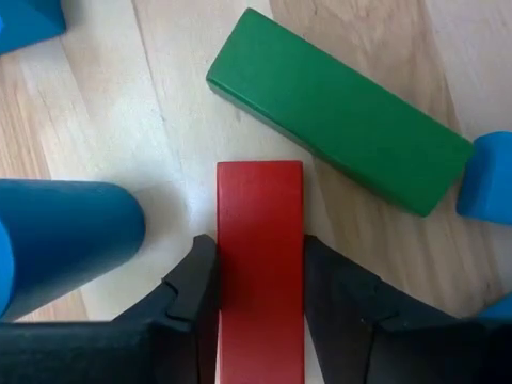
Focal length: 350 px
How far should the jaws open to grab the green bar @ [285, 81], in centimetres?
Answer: Best guess: 2.5 centimetres.
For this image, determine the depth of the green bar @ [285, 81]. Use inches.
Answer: Estimated at 3.8 inches.
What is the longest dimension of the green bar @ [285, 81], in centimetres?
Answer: My estimate is 7.4 centimetres.
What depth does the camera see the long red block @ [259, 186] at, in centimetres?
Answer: That's 9.8 centimetres.
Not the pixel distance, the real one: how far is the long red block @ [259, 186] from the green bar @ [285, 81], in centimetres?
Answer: I get 3.0 centimetres.
